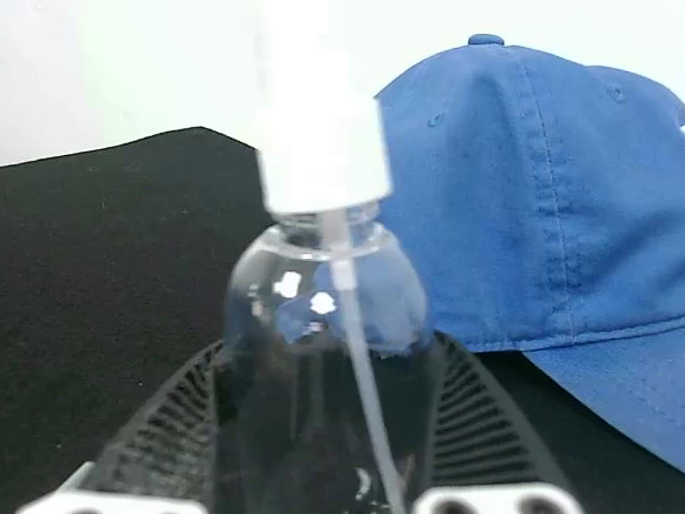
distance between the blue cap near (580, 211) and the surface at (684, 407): 3 inches
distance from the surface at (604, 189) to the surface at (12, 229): 12 inches
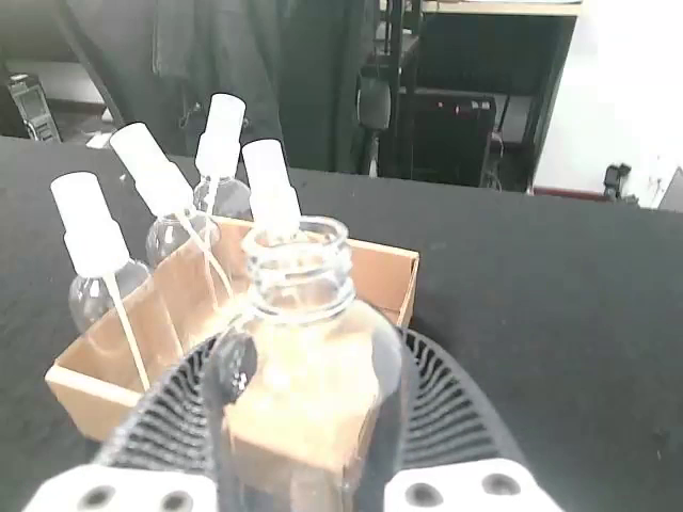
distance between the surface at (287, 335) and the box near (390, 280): 9 inches
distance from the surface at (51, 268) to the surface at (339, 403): 13 inches
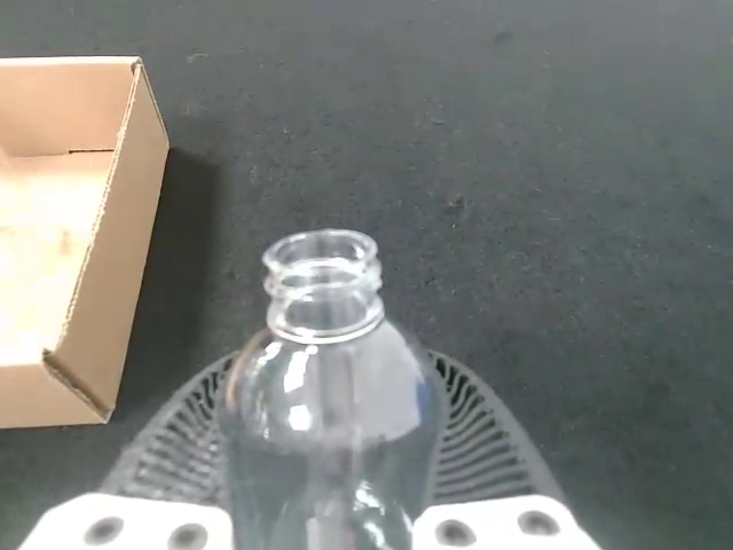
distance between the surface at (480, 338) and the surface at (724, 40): 10 inches
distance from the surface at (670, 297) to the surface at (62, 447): 9 inches
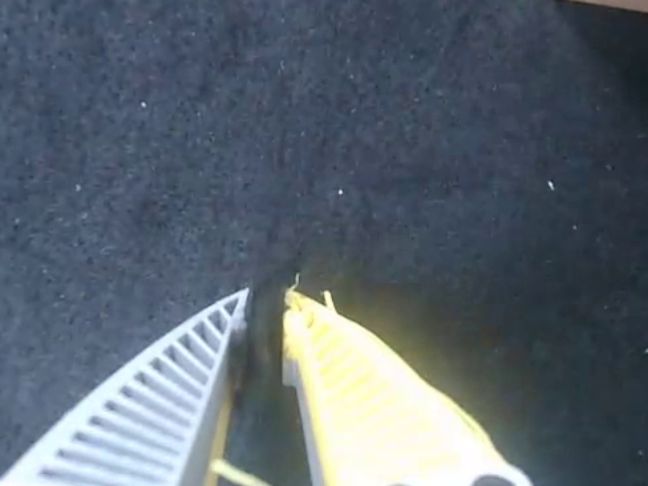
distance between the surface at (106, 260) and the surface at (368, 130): 3 inches
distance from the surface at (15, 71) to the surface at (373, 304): 4 inches
